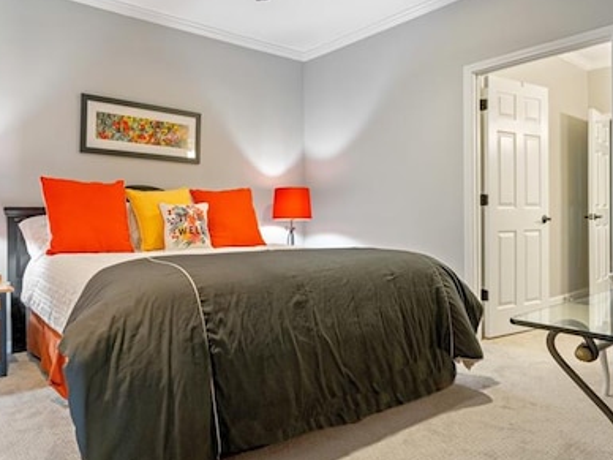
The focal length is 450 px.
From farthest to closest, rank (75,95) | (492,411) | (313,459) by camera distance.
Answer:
(75,95)
(492,411)
(313,459)

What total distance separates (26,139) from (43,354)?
5.01 feet

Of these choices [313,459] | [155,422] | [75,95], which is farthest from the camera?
[75,95]

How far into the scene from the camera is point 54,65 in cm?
302

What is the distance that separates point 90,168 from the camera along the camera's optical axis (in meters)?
3.25

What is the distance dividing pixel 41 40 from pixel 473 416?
356 cm

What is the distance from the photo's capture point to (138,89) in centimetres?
351

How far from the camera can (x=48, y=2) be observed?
9.82ft

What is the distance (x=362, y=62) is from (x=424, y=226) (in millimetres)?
1655

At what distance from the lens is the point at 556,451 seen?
198 cm

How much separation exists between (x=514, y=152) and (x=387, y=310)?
2.47 metres

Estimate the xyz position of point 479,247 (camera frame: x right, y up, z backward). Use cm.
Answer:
(128, -13, -372)

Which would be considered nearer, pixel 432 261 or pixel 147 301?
pixel 147 301

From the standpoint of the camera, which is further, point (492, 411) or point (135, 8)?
point (135, 8)

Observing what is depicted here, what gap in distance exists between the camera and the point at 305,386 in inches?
71.9

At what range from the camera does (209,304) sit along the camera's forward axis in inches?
61.5

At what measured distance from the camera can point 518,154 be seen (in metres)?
4.06

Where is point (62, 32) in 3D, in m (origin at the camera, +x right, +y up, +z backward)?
(-1.83, 1.48, -3.07)

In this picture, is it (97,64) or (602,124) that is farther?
(602,124)

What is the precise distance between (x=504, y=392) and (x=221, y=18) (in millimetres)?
3455

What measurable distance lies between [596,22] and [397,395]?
102 inches

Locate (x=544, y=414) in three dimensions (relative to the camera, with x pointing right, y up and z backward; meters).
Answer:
(1.08, -0.86, -2.33)

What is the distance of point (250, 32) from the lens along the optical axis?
4176 millimetres
